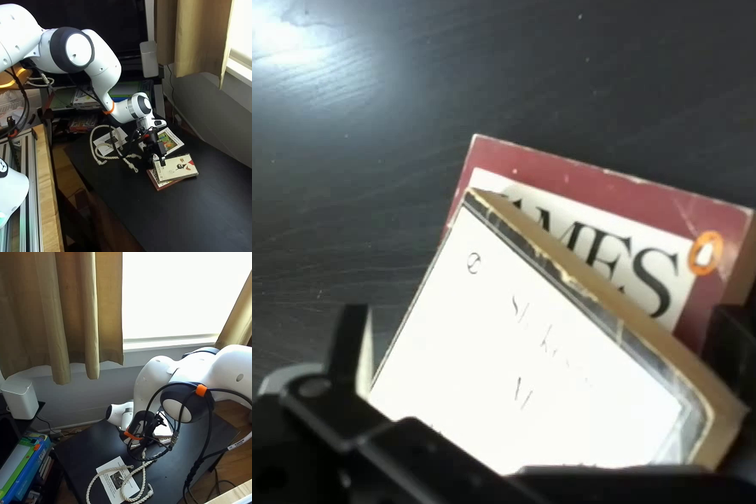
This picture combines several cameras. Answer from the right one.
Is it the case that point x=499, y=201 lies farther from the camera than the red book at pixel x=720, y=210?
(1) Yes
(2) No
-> 1
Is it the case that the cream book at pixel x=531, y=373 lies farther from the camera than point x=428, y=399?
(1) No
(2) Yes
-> 1
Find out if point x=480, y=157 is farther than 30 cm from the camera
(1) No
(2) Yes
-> 1
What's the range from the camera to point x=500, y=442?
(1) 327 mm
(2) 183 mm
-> 2
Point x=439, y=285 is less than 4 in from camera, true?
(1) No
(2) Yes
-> 1
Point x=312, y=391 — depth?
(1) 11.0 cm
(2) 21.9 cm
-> 1
